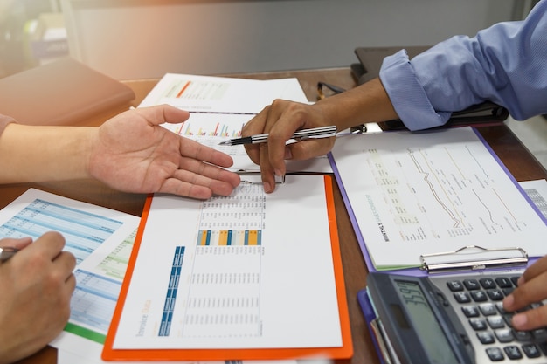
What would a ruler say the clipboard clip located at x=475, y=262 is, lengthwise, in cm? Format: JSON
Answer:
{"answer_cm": 10.5}
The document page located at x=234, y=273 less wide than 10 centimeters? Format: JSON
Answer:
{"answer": false}
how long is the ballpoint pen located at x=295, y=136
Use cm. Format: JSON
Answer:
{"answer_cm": 13.7}
